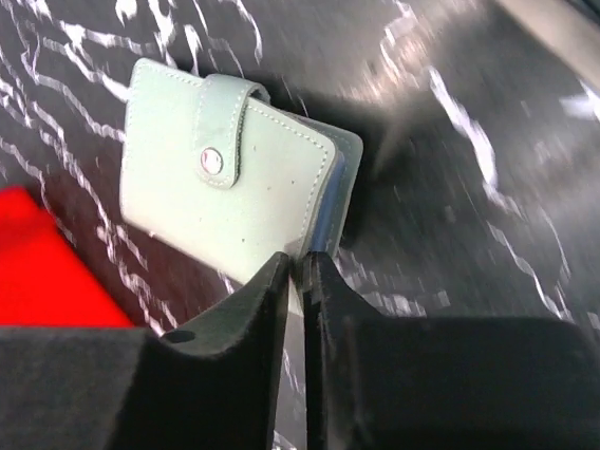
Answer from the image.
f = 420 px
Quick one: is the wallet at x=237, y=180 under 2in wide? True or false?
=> false
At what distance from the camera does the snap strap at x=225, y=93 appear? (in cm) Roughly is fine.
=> That's 14cm.
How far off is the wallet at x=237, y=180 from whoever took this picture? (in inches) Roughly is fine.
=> 6in or so.
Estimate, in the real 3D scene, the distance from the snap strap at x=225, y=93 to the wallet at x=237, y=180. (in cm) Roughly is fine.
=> My estimate is 3cm.
